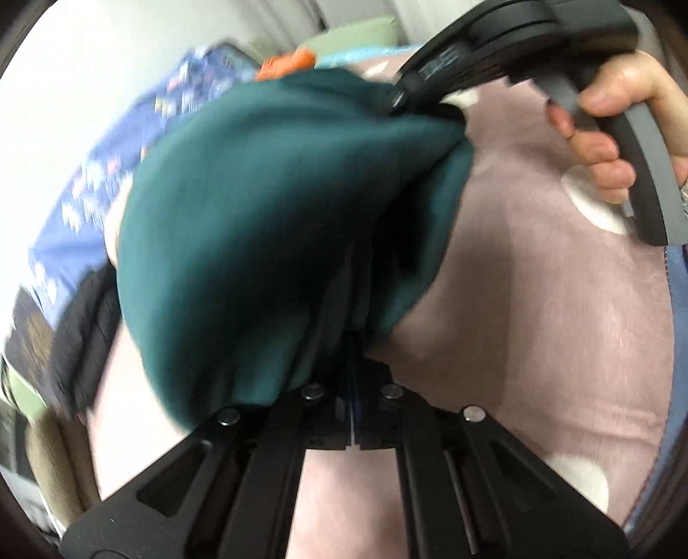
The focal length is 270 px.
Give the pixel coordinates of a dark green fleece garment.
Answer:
(258,224)

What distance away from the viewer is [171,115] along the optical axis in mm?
758

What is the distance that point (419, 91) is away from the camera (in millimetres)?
97

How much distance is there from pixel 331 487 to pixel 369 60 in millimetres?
925

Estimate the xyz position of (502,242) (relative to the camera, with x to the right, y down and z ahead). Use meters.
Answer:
(0.105, -0.021, 0.149)

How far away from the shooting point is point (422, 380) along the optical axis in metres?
0.14

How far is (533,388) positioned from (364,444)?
10.6 cm

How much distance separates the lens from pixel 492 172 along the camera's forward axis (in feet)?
0.57

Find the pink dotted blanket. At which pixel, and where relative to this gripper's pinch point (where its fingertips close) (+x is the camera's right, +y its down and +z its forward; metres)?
(559,344), offset (0.124, 0.005, -0.023)

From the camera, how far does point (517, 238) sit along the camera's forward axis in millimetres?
145

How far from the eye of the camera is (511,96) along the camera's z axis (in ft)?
0.66

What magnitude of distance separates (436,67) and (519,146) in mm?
145

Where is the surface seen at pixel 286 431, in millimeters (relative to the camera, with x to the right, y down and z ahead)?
(-16, 44, 63)

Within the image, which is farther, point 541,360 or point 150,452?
point 150,452

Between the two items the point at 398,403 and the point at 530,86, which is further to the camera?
the point at 530,86

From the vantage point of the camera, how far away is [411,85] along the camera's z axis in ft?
0.32

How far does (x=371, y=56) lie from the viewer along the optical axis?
0.64 m

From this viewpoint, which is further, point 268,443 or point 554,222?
point 554,222
